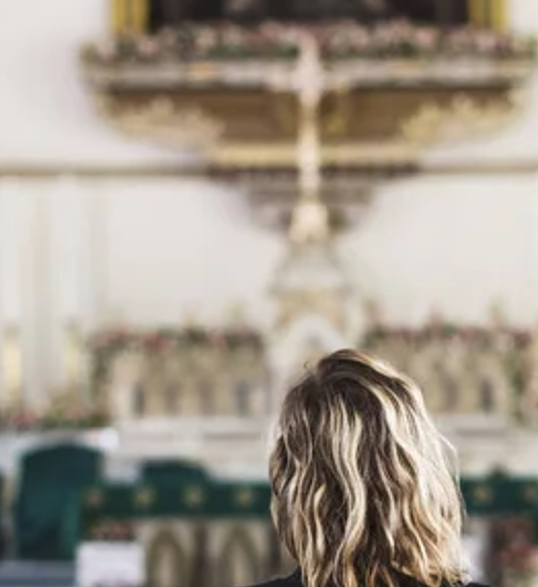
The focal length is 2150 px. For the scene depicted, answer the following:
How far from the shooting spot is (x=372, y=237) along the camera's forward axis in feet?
52.2

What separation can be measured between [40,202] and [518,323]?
11.9 ft

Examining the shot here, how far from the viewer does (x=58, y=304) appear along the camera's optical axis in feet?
52.1

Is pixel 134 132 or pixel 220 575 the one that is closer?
pixel 220 575

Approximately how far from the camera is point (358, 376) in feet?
8.15

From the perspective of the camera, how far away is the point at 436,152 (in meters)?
15.8

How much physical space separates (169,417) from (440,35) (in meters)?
3.33

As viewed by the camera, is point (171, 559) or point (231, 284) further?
point (231, 284)

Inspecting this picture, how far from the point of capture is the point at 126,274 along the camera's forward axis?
52.1ft

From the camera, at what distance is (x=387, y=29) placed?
1541 cm

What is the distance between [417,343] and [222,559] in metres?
3.17

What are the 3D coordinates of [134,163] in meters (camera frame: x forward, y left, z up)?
(15.88, 0.99, 0.96)

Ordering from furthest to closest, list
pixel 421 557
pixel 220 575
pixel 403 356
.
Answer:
pixel 403 356, pixel 220 575, pixel 421 557

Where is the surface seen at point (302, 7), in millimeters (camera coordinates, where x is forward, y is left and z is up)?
(15993, -252, 2135)

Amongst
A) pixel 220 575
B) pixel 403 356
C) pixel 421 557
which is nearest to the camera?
pixel 421 557

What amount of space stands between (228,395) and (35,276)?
192cm

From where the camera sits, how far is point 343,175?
1562 cm

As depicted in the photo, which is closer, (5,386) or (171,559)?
(171,559)

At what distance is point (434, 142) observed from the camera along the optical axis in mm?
15682

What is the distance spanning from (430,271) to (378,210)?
23.4 inches

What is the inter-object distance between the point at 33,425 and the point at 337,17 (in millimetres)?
3879

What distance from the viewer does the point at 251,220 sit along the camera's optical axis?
15.9 m

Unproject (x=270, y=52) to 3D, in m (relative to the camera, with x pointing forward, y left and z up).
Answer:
(15.26, -0.01, 1.71)
